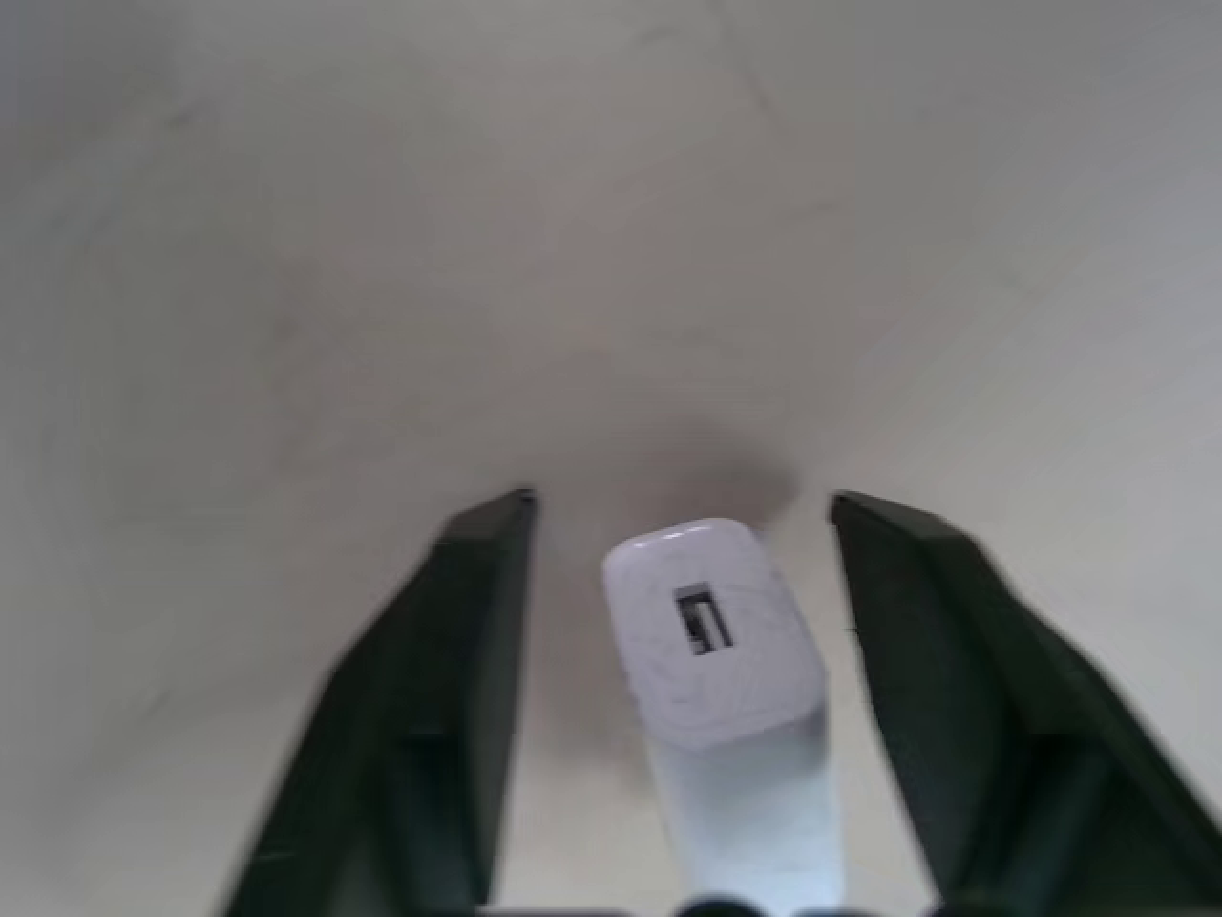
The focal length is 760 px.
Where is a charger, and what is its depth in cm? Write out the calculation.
Location: (716, 669)
Edges: (650, 748), (827, 700)
Span in pixels = √((827 - 650)² + (748 - 700)²) = 183 px
Actual span ≈ 2.0 cm
Depth = focal length · actual span / span in pixels = 760 · 2.0 / 183 = 8.3 cm
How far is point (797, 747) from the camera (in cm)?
8.3
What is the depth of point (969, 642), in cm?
7.1
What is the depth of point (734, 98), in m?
0.088
